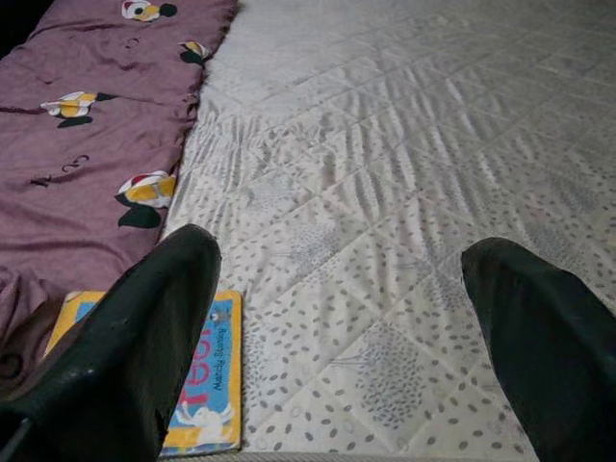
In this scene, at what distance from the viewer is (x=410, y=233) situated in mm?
510

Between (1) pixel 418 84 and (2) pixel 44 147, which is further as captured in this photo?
(1) pixel 418 84

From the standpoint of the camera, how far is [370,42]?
946 mm

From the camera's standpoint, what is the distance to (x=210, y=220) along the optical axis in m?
0.54

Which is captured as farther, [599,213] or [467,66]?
[467,66]

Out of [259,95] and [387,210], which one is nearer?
[387,210]

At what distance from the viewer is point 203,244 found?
0.305 feet

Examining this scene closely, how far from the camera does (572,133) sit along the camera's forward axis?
26.48 inches

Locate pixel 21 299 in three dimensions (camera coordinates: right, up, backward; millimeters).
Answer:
(-269, -66, -370)

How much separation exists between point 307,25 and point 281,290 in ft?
2.75

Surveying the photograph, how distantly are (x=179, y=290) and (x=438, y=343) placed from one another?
1.240 feet

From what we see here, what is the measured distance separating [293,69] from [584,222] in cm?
61.8

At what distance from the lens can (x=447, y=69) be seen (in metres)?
0.84

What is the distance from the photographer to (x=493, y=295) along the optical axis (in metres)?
0.09

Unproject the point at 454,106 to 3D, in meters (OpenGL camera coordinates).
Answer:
(0.273, 0.230, -0.736)

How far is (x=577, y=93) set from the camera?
0.77 meters

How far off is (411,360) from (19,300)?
0.38 metres
